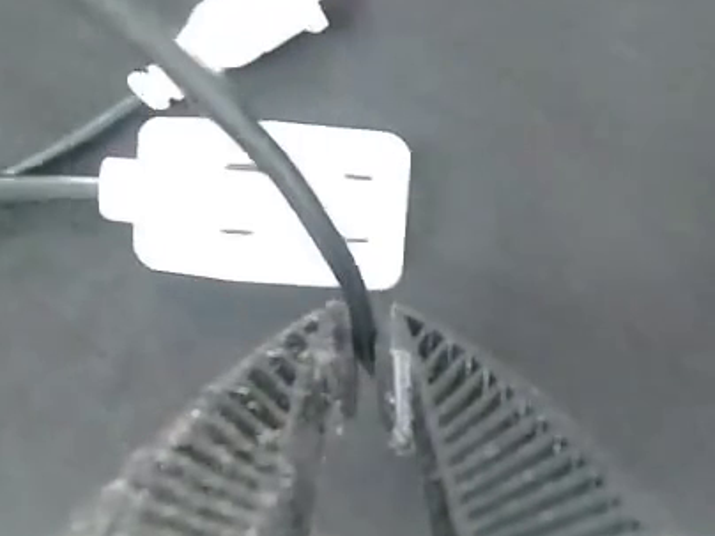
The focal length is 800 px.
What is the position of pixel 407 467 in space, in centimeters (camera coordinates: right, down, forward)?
(1.1, 4.3, 17.7)

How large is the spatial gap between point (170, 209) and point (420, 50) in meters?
0.065

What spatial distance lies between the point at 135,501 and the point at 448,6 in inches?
4.92

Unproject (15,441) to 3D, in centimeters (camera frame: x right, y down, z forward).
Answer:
(-6.6, 3.4, 16.6)

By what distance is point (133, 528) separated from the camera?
8.9 centimetres

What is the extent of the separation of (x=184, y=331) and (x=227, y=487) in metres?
0.079

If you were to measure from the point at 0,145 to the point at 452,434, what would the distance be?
110 millimetres

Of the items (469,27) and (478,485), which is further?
(469,27)

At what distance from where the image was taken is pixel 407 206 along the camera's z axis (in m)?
0.175

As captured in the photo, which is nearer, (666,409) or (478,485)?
(478,485)

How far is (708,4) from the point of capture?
7.21 inches

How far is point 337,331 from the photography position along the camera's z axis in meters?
0.126

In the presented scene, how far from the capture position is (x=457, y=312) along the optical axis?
0.178m

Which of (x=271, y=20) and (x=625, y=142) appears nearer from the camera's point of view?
(x=271, y=20)

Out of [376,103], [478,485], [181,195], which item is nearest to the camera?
[478,485]

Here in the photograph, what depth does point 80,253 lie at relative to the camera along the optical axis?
0.166 metres

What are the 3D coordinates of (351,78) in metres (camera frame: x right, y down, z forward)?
(-0.001, -0.041, 0.172)

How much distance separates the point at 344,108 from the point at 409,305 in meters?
0.045

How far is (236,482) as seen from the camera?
0.095m

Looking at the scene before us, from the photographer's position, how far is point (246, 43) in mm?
158

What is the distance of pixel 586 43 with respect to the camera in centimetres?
17.9

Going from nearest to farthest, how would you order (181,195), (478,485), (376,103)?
(478,485)
(181,195)
(376,103)

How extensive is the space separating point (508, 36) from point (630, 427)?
0.310 ft
